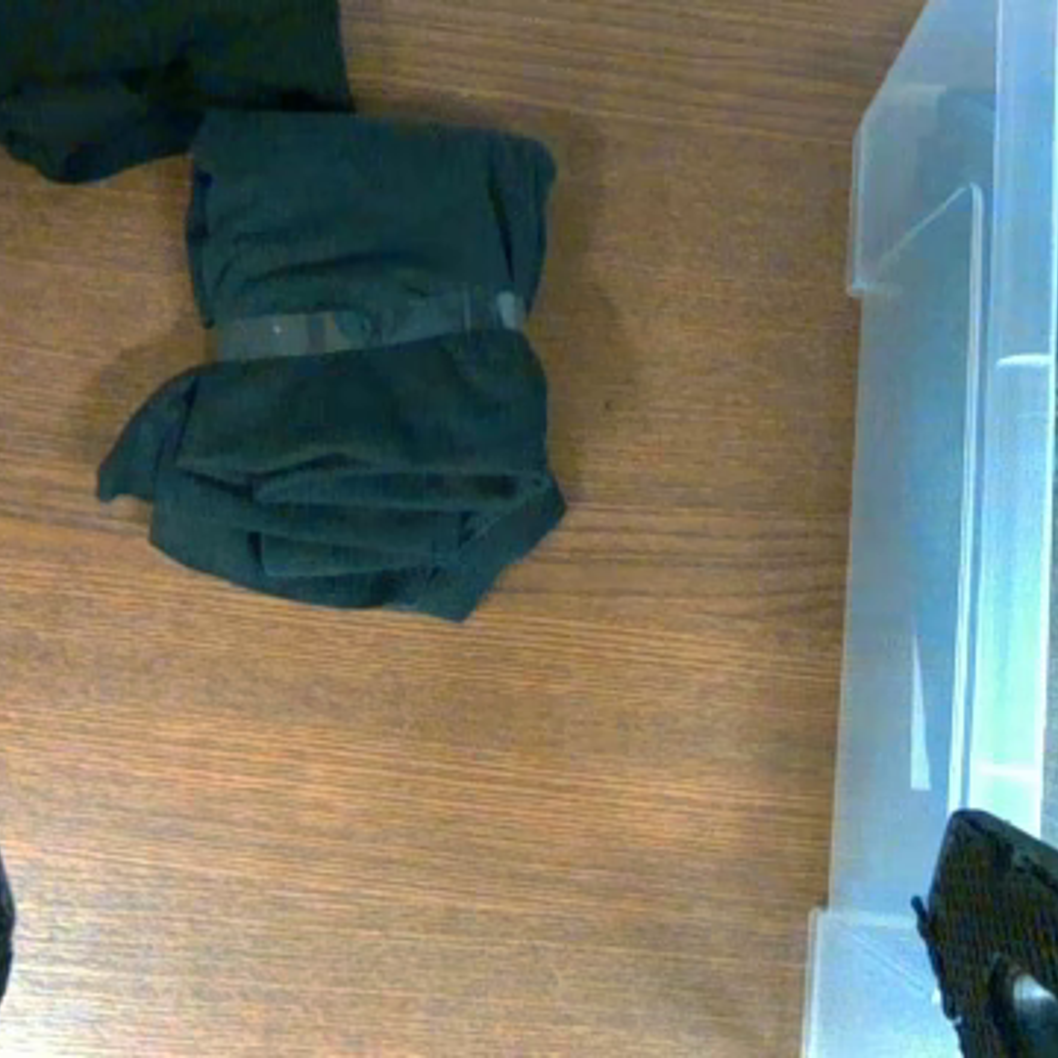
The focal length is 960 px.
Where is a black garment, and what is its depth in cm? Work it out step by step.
Pixel: (342, 474)
Endpoints: (319, 601), (373, 122)
Size in pixels = √((373 - 319)² + (601 - 122)²) = 482 px
Real size ≈ 15.1 cm
Depth = focal length · real size / size in pixels = 960 · 15.1 / 482 = 30.1 cm
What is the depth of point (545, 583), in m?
0.321
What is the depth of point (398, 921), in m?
0.310
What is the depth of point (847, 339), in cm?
33.1
